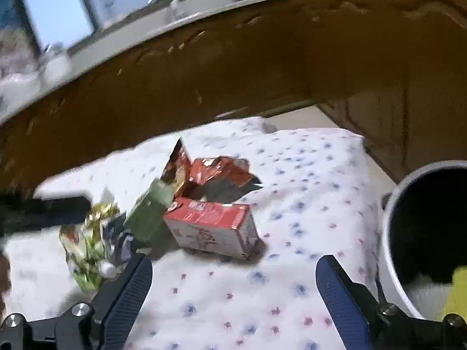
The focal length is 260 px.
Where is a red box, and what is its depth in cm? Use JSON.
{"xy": [211, 223], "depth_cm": 22.8}
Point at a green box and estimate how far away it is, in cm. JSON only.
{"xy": [150, 213], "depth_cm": 25.9}
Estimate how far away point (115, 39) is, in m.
1.69
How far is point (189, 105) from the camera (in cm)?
153.9
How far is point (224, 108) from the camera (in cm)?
157.2
